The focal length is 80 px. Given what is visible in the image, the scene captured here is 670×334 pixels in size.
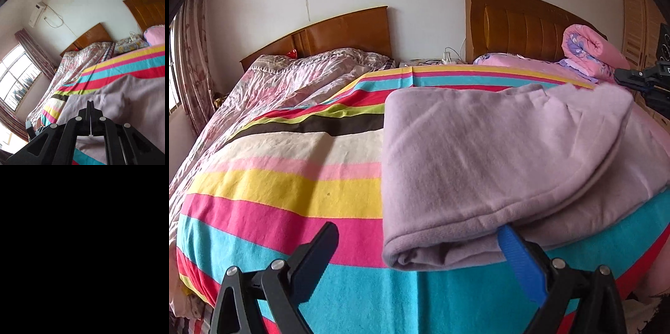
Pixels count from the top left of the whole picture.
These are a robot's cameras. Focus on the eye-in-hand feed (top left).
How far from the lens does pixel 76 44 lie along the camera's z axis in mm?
1733

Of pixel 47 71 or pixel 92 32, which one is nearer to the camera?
pixel 92 32

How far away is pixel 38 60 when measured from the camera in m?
2.07

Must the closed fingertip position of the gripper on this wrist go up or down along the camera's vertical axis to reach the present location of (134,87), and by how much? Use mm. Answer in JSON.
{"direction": "up", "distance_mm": 25}

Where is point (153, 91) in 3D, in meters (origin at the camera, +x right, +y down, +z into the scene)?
(0.200, 0.025, 0.151)

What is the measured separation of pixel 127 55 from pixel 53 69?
218.5 cm

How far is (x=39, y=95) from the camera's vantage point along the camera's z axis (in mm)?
2131

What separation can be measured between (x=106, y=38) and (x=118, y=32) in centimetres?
26.7

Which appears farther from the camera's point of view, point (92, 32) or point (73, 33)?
point (73, 33)

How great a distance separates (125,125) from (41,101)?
68.52 inches

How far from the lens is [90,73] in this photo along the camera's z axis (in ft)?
1.74

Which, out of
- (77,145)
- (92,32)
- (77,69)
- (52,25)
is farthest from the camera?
(52,25)

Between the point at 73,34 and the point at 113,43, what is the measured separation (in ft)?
3.10

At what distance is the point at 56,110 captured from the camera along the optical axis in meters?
0.48

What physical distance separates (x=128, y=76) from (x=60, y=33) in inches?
80.52

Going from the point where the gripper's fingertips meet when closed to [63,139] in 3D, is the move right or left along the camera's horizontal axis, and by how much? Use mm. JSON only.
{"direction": "left", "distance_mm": 29}

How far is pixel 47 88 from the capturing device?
230.0cm

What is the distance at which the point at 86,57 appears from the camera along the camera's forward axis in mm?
1268

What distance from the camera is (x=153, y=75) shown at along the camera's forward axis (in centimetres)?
18.7

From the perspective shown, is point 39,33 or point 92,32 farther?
point 39,33

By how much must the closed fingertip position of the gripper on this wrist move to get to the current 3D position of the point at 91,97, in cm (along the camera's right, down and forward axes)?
(2.3, 1.9, 16.1)

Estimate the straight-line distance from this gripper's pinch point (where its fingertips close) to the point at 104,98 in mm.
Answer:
123

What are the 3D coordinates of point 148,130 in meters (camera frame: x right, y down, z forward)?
(0.145, 0.109, 0.101)

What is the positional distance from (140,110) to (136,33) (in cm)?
148.6

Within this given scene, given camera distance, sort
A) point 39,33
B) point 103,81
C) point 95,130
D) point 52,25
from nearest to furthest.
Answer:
1. point 95,130
2. point 103,81
3. point 52,25
4. point 39,33

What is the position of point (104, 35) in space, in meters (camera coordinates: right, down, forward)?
(0.417, -0.914, 1.291)

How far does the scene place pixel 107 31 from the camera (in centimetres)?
122.2
